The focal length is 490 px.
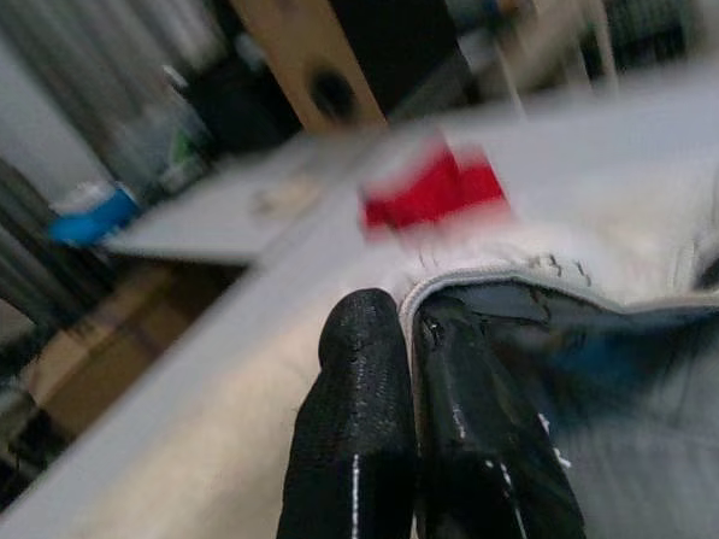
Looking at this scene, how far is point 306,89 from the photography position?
88.2 cm

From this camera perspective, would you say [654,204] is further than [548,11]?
No

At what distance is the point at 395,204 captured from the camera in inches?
21.37

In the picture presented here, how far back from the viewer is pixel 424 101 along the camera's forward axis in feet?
2.832

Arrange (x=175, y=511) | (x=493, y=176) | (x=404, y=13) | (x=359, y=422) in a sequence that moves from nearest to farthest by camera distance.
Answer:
(x=359, y=422) → (x=175, y=511) → (x=493, y=176) → (x=404, y=13)

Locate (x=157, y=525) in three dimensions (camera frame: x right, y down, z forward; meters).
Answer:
(-0.141, 0.178, 0.335)

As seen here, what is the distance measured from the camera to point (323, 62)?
82.0cm

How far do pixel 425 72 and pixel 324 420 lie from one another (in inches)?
34.89

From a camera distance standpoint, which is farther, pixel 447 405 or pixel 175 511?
pixel 175 511

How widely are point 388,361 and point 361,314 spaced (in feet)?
0.044

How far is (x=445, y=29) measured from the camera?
88.3cm

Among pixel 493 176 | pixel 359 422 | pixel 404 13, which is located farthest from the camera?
pixel 404 13

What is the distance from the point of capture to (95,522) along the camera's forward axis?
0.371 metres

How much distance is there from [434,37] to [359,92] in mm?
181

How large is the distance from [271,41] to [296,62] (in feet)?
0.206

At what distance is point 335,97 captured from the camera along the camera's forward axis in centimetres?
85.1

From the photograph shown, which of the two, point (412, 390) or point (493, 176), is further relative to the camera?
point (493, 176)

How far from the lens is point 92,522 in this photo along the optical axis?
0.373 meters

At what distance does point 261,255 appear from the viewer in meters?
0.675

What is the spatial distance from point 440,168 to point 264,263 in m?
0.265

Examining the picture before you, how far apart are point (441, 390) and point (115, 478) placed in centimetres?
43.6

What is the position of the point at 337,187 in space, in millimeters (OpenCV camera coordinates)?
(-33, -125, 746)

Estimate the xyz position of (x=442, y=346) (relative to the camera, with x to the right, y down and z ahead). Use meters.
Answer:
(0.012, 0.012, 0.074)
